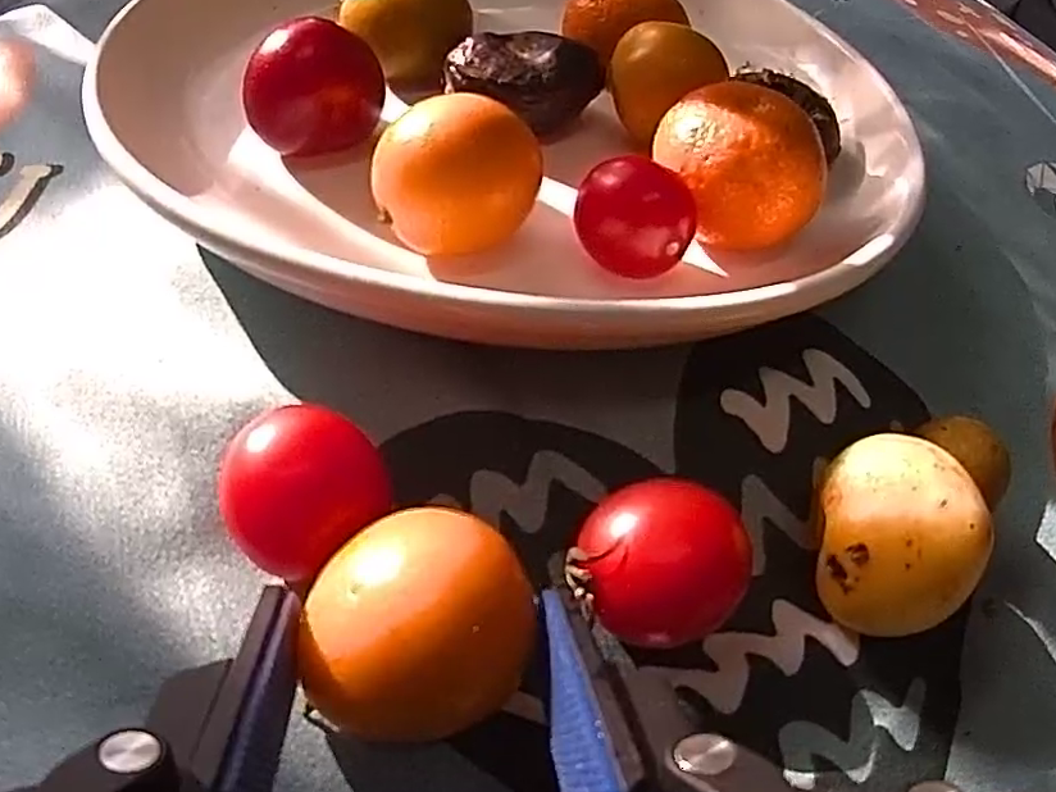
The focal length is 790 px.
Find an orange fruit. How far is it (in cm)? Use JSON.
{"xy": [745, 149], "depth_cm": 16.8}
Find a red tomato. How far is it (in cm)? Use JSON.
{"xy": [303, 478], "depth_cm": 13.1}
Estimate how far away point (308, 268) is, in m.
0.14
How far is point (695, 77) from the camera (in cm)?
19.8
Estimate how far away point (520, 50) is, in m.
0.22
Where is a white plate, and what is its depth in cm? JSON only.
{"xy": [168, 126], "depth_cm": 20.8}
